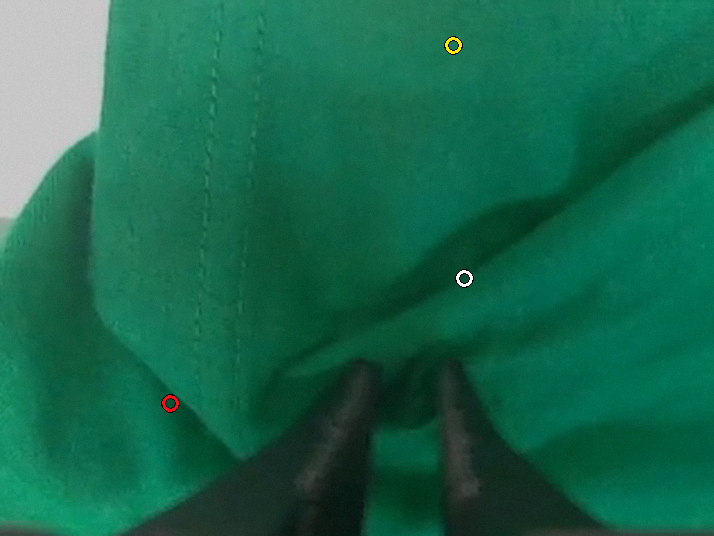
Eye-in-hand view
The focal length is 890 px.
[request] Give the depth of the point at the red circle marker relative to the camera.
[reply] 140 mm
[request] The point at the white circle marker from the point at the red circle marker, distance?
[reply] 49 mm
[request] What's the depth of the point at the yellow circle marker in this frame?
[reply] 123 mm
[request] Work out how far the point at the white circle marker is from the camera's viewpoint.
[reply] 135 mm
